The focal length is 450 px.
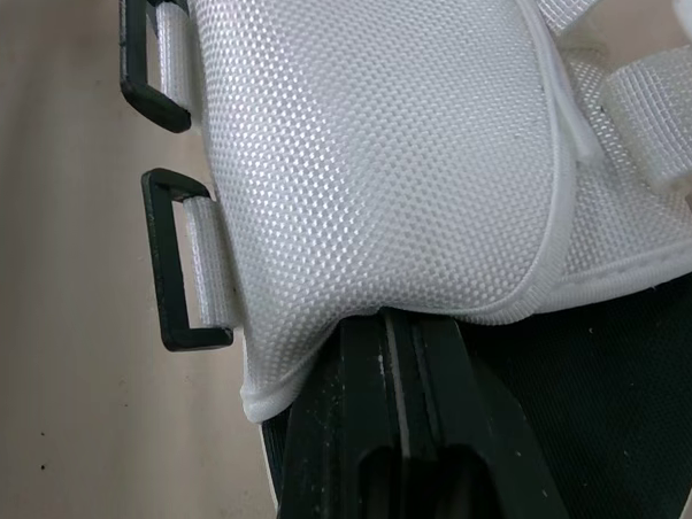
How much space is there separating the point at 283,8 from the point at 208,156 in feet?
0.104

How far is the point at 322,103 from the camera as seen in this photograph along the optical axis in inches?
3.11

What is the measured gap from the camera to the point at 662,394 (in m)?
0.093

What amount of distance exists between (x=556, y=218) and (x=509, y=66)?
35 mm

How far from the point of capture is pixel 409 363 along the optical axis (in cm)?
6.4

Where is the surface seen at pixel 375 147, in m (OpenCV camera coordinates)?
(0.005, -0.019, 0.076)

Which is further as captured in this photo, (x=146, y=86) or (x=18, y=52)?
(x=18, y=52)

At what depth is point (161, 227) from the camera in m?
0.079

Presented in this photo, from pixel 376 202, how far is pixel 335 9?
1.67 inches

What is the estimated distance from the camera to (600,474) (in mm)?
88

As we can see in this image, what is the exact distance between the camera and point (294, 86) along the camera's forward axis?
8.0cm

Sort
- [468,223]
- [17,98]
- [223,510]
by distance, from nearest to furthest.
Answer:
1. [468,223]
2. [223,510]
3. [17,98]

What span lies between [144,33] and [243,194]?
40mm

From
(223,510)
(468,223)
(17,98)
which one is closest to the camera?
(468,223)

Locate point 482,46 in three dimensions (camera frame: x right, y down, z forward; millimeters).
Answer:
(28, -43, 92)

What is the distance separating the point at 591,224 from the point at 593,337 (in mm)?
27

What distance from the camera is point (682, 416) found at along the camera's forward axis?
9.1 centimetres

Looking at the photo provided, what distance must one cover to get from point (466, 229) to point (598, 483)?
0.060m

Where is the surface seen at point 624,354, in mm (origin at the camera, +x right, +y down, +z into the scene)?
(60, 20, 97)

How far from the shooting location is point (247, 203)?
79 mm

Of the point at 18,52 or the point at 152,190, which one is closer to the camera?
the point at 152,190

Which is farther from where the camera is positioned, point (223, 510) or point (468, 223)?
point (223, 510)

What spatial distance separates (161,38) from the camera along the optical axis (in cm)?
9.5
